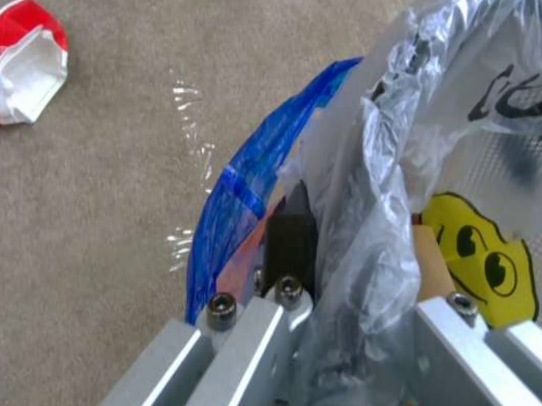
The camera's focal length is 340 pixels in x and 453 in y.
**Along the viewing direction, how far away is the point at 102,204, in centimeters?**
39.7cm

**Say how far the red wrapper near 8,61 is from the point at 109,272. (Unit: centimeters)**
20.2cm

**I'd like the distance from the camera to the red wrapper near 8,61. (Unit: centimeters)**
37.3cm

**How far is the point at 67,402 away from the point at 102,204, in centimeters?**
15.9cm

**Straight-line distance, the point at 25,97 to the point at 286,79, in centimeters?**
37.1cm

**What's the 3D distance the point at 137,111 to the point at 52,10, in centimeters?**
14.3cm

**In this picture, how far from the camera is the point at 25,97, in centimeters?**
38.6cm

**How far does the camera sit from the point at 137,111, in centimeters?**
45.1cm

